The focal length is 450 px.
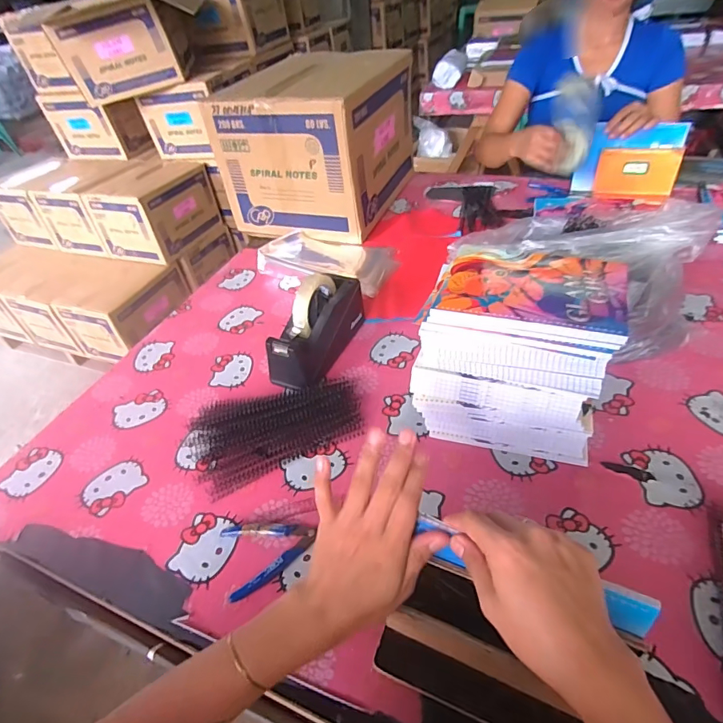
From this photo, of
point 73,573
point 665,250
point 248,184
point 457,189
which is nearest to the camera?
point 73,573

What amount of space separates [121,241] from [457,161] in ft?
5.64

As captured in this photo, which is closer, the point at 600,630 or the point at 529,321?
the point at 600,630

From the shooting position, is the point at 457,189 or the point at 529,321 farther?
the point at 457,189

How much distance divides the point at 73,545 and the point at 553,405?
0.60 m

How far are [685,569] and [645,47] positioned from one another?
4.383 ft

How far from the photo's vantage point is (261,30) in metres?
2.32

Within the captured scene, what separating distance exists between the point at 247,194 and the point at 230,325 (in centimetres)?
40.0

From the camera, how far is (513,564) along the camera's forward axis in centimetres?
29.9

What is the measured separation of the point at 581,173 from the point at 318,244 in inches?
25.59

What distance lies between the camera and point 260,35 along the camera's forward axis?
229.7cm

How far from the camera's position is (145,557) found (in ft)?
1.77

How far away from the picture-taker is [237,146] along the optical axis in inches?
39.63

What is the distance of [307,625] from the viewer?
0.36m

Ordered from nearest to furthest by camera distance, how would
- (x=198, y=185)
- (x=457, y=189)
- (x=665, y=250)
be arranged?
(x=665, y=250) → (x=457, y=189) → (x=198, y=185)

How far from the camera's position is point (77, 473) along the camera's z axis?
647mm

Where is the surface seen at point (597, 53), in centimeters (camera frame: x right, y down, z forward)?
(60.0, -78.1, 114.6)

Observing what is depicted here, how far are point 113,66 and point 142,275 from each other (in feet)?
2.98

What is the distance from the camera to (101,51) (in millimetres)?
1953

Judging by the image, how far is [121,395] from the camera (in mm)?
757

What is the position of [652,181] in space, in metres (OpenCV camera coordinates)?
(0.660, -0.408, 1.025)

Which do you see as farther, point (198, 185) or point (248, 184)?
point (198, 185)

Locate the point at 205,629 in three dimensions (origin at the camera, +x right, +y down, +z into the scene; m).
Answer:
(-0.163, 0.280, 0.473)
